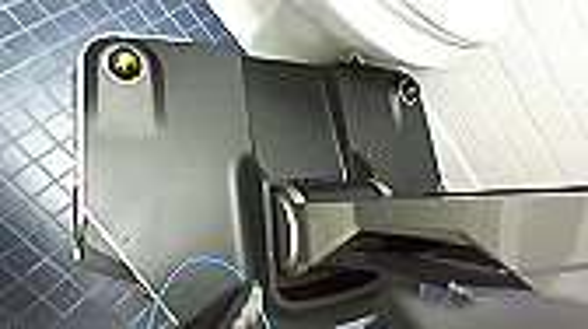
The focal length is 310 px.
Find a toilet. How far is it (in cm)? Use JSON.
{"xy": [421, 33], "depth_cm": 47.7}
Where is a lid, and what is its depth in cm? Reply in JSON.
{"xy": [474, 19], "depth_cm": 49.0}
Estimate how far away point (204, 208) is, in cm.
46.8
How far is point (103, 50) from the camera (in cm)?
43.6
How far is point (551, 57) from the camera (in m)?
0.675
